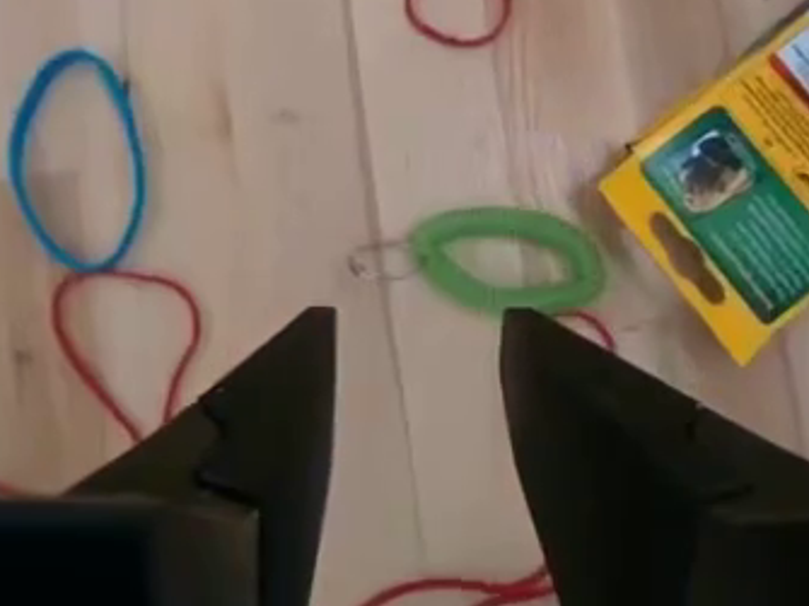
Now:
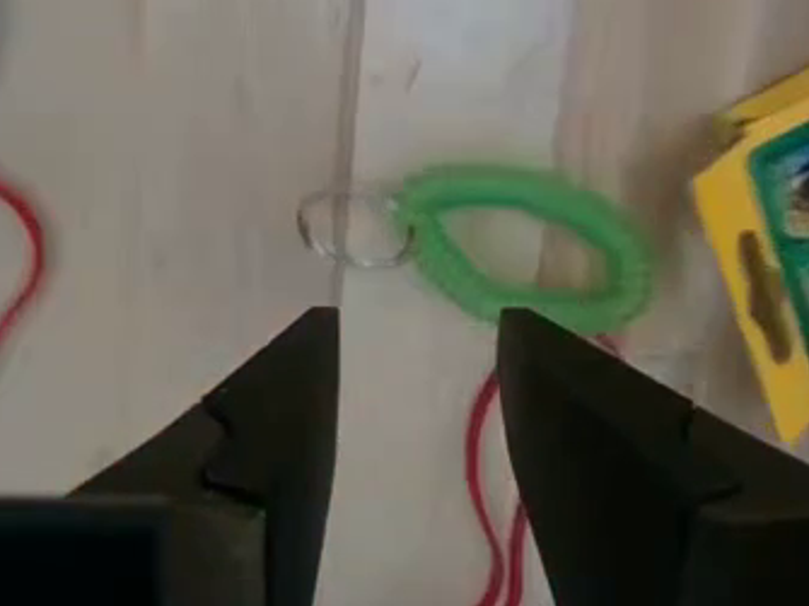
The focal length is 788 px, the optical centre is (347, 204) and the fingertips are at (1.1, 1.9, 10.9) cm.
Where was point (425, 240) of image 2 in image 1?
[436, 265]
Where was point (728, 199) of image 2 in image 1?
[632, 192]
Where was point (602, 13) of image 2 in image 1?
[519, 101]
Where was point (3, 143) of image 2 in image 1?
[168, 254]
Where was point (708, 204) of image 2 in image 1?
[616, 197]
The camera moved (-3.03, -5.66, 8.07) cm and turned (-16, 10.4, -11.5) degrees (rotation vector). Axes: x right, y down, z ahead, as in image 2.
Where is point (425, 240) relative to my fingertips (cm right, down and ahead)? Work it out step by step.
In image 1: (436, 265)
Lens distortion: small
Corrected for the turn = (436, 265) rotated by (16, -10.4, 11.5) degrees = (301, 46)
Parallax in y = 46 − 240 = -194 px
Pixels from centre = 46 − 204 = -158 px
Depth = (focal length × move down − pixels from centre × move ahead) / parallax = (788 × (-5.66) − (-158) × 8.07) / (-194) = (-4460.08 − (-1275.06)) / (-194) = -3185.02 / (-194) = 16.4 cm
Right of the camera = (x − centre x) × depth / focal length = (425 − 347) × 16.4 / 788 = 1.6 cm
Down from the camera = (y − centre y) × depth / focal length = (240 − 204) × 16.4 / 788 = 0.7 cm
Offset = (right, down, depth) − fingertips = (1.6, 0.7, 16.4) − (1.1, 1.9, 10.9) = (0.5, -1.2, 5.5) cm
Between the fingers? no
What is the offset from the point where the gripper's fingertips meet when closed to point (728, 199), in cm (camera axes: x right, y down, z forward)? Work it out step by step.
In image 1: (632, 192)
Lens distortion: small
Corrected for the turn = (632, 192) rotated by (16, -10.4, 11.5) degrees = (504, 16)
Parallax in x = 504 − 728 = -224 px
Pixels from centre = 504 − 347 = 157 px
Depth = (focal length × move right − pixels from centre × move ahead) / parallax = (788 × (-3.03) − 157 × 8.07) / (-224) = (-2387.64 − 1266.99) / (-224) = -3654.63 / (-224) = 16.3 cm
Right of the camera = (x − centre x) × depth / focal length = (728 − 347) × 16.3 / 788 = 7.9 cm
Down from the camera = (y − centre y) × depth / focal length = (199 − 204) × 16.3 / 788 = -0.1 cm
Offset = (right, down, depth) − fingertips = (7.9, -0.1, 16.3) − (1.1, 1.9, 10.9) = (6.8, -2.0, 5.4) cm
Between the fingers? no
